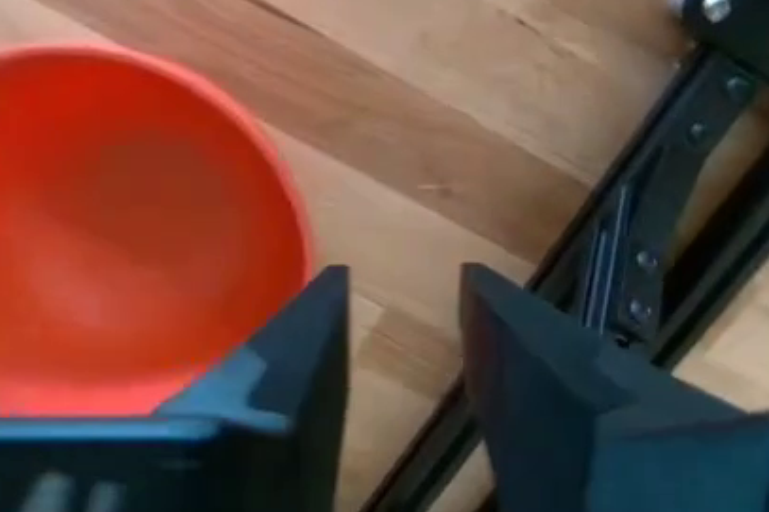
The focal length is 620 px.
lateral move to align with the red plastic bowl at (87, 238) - Left: 124 mm.
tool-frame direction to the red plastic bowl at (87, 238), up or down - Down.
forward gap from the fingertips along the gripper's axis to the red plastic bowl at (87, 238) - 141 mm.
